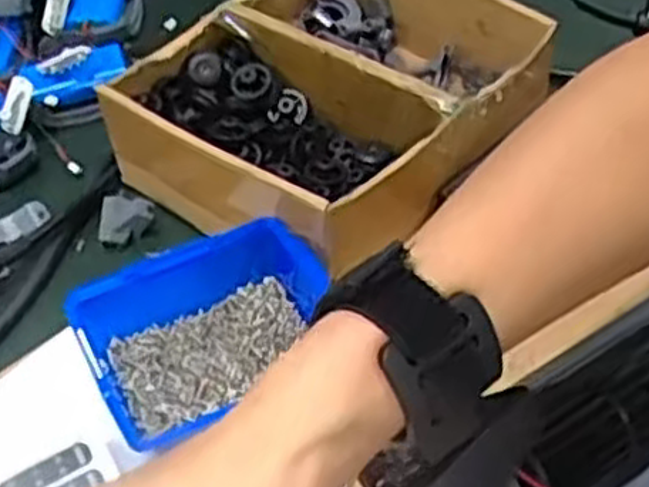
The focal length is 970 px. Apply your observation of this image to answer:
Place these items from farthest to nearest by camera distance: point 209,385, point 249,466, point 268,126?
point 268,126 → point 209,385 → point 249,466

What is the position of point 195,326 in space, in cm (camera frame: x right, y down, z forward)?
(-6.3, 4.1, 48.5)

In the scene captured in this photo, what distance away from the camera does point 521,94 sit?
588 mm

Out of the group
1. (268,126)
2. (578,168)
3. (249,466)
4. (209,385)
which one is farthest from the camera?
(268,126)

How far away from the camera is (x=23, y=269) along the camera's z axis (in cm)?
53.7

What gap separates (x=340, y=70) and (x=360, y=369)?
31.7 centimetres

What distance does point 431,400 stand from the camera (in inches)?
10.38

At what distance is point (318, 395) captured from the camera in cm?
25.1

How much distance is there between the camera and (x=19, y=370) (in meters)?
0.477

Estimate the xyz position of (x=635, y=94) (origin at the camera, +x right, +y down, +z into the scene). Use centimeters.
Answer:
(9.8, -4.7, 30.2)

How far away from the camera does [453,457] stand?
290 mm

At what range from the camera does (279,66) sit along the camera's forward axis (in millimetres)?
578

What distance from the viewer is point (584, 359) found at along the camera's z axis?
38.9cm

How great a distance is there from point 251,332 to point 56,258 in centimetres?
12.8

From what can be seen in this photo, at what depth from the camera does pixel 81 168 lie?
0.584m

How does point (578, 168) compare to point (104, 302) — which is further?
point (104, 302)

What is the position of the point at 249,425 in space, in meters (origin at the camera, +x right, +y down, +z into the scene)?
(-0.019, 0.046, 0.249)

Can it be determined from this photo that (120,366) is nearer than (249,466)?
No

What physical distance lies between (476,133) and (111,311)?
0.222m

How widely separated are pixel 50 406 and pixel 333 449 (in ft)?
0.783

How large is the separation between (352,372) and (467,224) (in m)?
0.059

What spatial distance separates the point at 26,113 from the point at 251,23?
14.6 cm

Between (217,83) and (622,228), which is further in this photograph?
(217,83)
